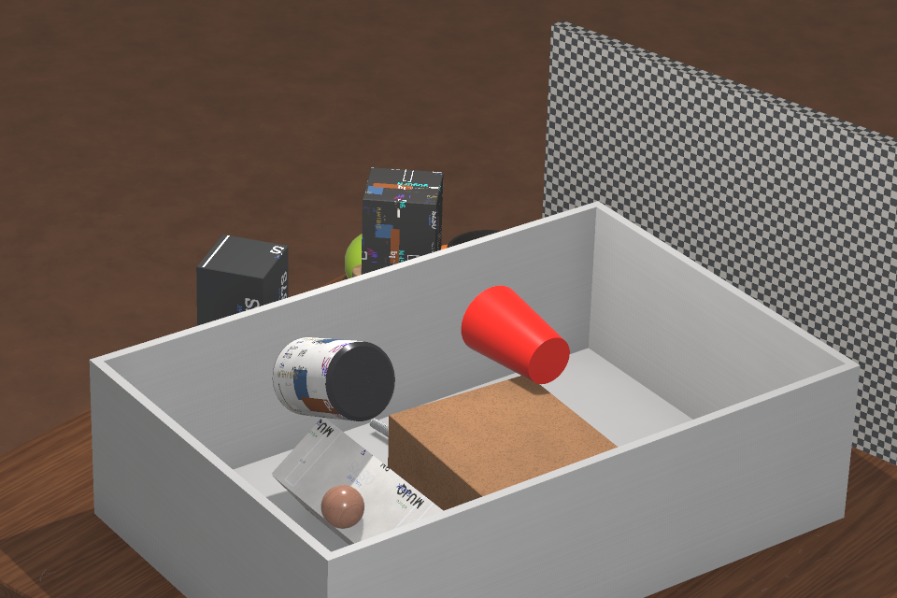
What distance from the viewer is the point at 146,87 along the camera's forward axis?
17.748ft

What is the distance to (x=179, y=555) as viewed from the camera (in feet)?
9.309

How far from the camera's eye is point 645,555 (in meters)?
2.846

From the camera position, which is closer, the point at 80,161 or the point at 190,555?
the point at 190,555

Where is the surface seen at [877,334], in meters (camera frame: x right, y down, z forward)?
(0.474, 0.040, 3.426)

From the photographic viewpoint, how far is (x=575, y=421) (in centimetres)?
295.5

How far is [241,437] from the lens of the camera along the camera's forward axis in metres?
3.027

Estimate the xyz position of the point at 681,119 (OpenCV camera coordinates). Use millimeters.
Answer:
(263, -203, 3498)

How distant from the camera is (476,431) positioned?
293.5cm

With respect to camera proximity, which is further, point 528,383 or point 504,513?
point 528,383

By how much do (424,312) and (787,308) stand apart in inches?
22.27

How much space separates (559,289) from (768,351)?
281 millimetres

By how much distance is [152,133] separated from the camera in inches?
206.76

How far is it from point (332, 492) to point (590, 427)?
27.8 cm

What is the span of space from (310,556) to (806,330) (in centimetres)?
102.4

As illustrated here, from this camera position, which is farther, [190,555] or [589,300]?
[589,300]

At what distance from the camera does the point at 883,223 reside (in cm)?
336.5
